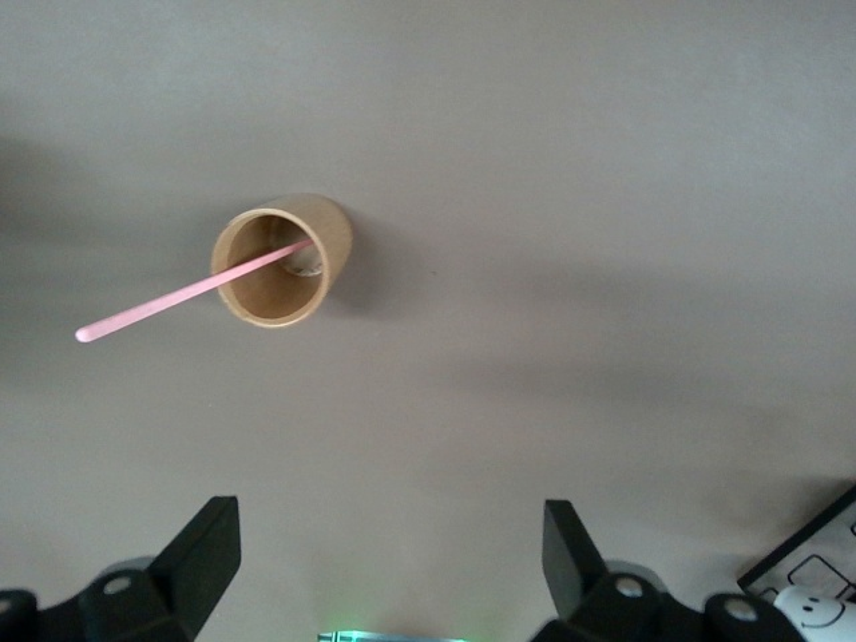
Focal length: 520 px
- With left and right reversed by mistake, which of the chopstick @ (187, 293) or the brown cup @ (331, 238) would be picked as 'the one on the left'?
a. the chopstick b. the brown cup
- b
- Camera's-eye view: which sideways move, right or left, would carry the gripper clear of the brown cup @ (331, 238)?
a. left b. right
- b
